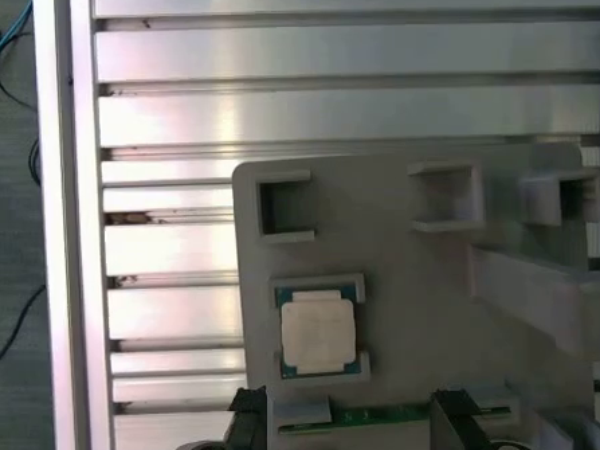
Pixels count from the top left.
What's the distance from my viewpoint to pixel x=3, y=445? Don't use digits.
forty-seven inches
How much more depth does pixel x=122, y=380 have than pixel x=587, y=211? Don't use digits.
two inches
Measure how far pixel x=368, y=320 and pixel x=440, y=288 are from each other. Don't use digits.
two inches
